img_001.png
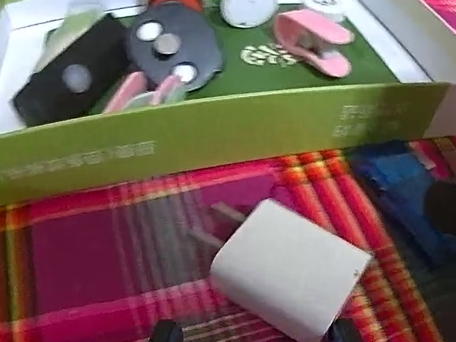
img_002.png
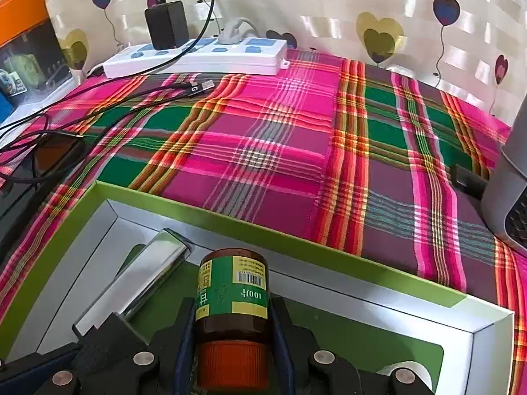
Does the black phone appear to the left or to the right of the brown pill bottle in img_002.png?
left
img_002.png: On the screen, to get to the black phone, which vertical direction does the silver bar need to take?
up
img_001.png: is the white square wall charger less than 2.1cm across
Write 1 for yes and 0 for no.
0
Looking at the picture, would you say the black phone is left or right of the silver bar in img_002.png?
left
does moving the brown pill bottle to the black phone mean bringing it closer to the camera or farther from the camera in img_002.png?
farther
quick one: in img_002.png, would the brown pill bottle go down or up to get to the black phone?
up
